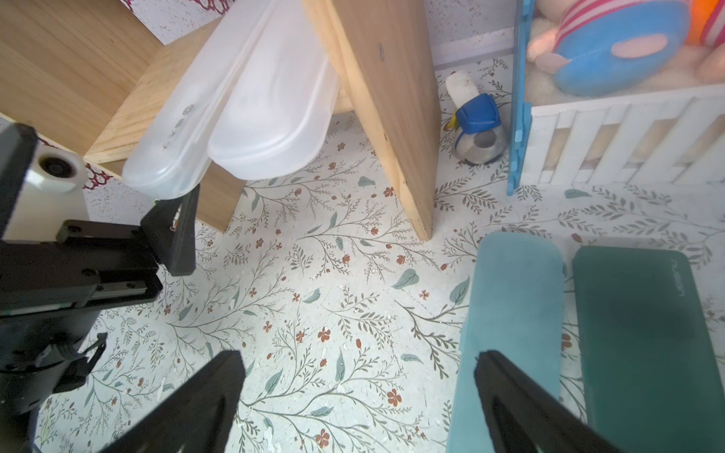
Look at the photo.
TCP delta to the dark green case at (653, 385): Right: 21.1 centimetres; down: 9.3 centimetres; forward: 5.3 centimetres
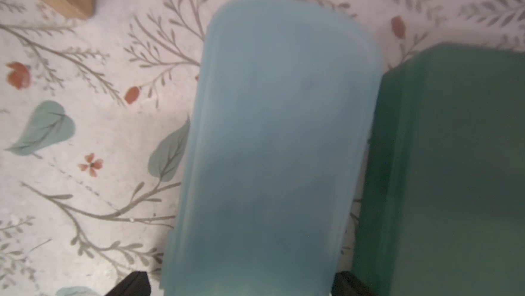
TCP delta to the light blue case at (291, 63): Right: 2.3 centimetres; up: 8.7 centimetres; forward: 4.4 centimetres
